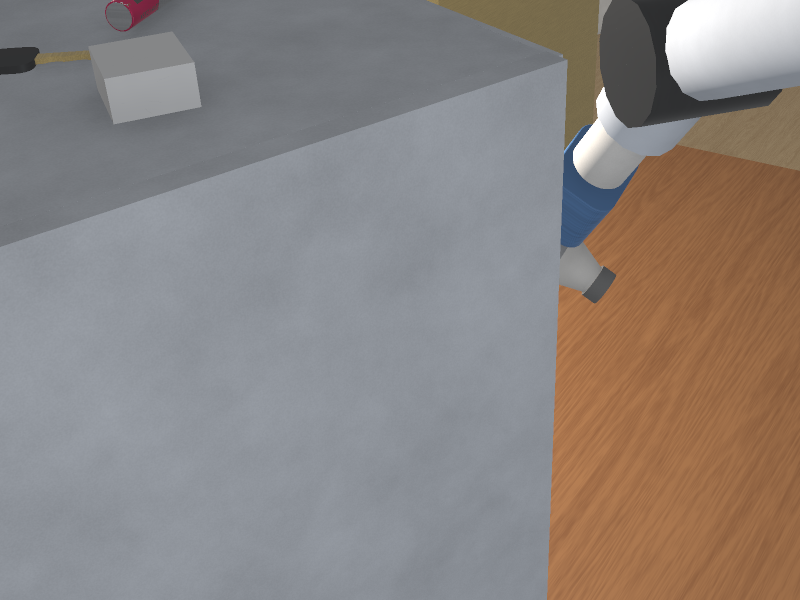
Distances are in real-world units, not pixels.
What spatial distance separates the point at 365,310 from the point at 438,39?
0.408ft

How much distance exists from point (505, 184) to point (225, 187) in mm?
130

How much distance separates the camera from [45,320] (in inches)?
13.65

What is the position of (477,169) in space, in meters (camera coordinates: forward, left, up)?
(0.429, -0.031, 0.052)

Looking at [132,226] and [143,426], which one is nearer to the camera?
[132,226]

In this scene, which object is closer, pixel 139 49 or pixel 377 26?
pixel 139 49

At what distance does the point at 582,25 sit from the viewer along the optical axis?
9.906 feet

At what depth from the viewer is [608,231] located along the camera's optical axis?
63.12 inches

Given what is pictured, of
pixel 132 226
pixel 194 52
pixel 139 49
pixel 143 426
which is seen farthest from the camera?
pixel 194 52

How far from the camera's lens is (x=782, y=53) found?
0.501 meters

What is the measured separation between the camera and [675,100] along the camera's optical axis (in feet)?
2.177

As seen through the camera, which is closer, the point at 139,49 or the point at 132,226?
the point at 132,226

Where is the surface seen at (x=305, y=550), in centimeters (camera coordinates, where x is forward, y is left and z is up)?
(47.0, 4.1, -11.0)

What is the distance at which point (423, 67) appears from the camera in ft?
1.424

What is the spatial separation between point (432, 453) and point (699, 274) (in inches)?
42.68

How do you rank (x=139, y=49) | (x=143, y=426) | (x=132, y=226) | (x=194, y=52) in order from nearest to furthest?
(x=132, y=226), (x=143, y=426), (x=139, y=49), (x=194, y=52)

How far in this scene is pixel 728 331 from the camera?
4.517 ft

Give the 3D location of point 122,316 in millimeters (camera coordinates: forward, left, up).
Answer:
(363, 94, -6)

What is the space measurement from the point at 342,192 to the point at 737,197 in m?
1.394

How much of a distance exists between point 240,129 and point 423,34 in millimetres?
114

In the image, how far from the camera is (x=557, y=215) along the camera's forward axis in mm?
470

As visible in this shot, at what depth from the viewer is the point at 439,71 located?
429mm

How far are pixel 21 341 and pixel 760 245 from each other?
4.488 feet
